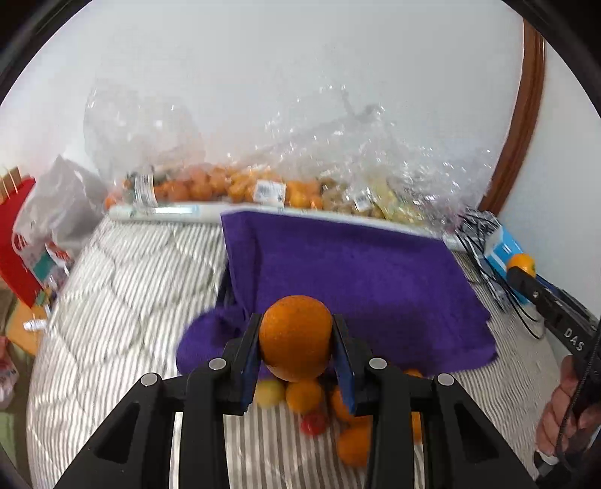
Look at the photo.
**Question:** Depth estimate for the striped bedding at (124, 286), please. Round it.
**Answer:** 0.24 m

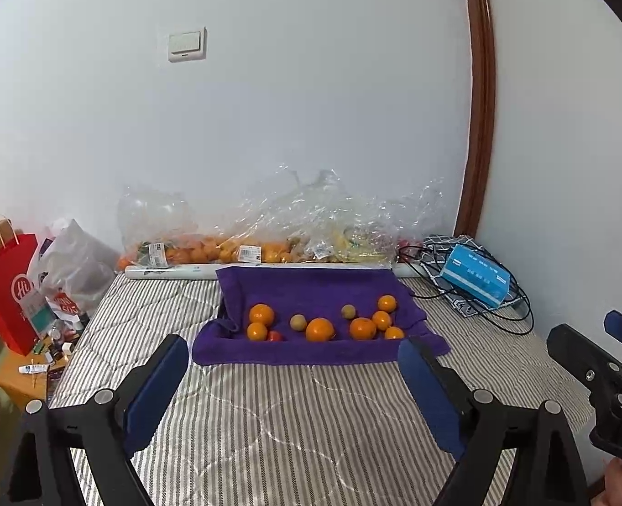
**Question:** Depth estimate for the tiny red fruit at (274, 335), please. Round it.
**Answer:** 0.40 m

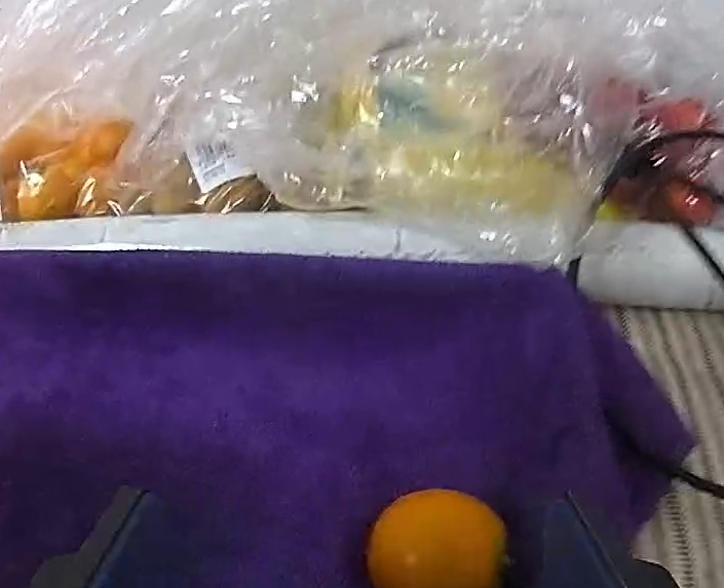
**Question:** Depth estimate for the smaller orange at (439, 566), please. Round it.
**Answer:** 0.14 m

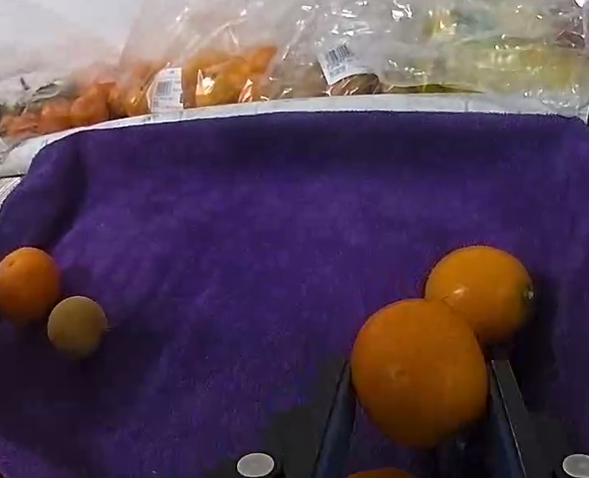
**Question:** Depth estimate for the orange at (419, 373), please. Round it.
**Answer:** 0.10 m

